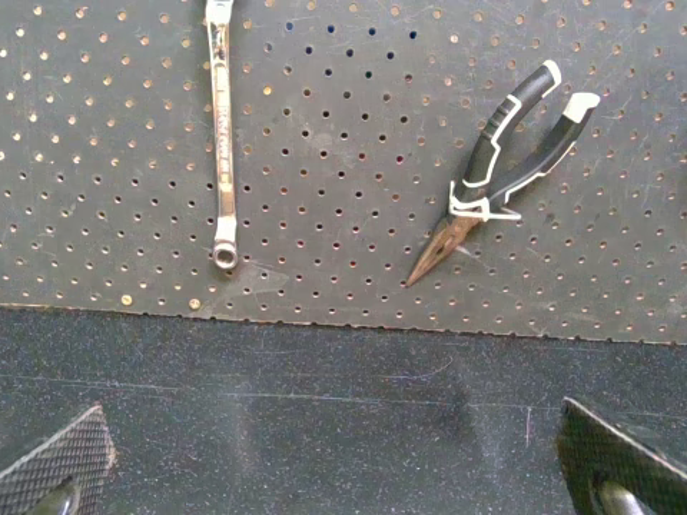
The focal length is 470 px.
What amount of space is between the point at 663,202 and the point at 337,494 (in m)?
0.296

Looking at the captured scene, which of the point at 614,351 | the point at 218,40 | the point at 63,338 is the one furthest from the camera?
the point at 614,351

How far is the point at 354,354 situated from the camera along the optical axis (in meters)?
0.335

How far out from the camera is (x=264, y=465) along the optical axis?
0.823 feet

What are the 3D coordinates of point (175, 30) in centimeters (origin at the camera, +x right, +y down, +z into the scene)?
(-10.5, -14.1, 28.3)

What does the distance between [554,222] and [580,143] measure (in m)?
0.056

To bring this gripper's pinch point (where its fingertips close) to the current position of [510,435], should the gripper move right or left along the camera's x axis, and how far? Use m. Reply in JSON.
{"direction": "right", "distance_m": 0.105}

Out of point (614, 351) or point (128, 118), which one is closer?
point (128, 118)

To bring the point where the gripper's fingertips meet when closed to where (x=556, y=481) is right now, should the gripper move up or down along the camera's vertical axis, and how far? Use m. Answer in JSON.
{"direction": "down", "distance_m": 0.088}

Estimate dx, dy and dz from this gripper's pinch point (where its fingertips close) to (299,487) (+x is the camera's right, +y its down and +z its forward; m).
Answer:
(-0.019, 0.085, 0.146)

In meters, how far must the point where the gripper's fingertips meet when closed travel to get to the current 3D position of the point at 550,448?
0.236

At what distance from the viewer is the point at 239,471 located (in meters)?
0.247

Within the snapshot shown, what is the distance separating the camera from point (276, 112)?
0.992 ft

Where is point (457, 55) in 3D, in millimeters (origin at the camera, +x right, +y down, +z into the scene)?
(72, -128, 295)

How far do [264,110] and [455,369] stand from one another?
22.0cm

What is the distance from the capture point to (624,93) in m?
0.308

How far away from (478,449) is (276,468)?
0.385 feet

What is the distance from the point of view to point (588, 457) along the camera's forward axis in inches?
3.29

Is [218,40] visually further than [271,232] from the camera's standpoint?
No

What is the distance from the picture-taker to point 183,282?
34.2 cm

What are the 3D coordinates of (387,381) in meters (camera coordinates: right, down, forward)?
(0.029, 0.084, 0.315)

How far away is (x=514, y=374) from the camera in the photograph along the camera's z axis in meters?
0.332

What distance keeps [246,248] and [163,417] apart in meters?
0.126

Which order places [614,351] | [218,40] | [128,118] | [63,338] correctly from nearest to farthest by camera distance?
[218,40] < [128,118] < [63,338] < [614,351]

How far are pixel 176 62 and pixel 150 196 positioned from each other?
91 millimetres

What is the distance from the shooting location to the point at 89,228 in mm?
324

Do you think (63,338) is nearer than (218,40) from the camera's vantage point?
No
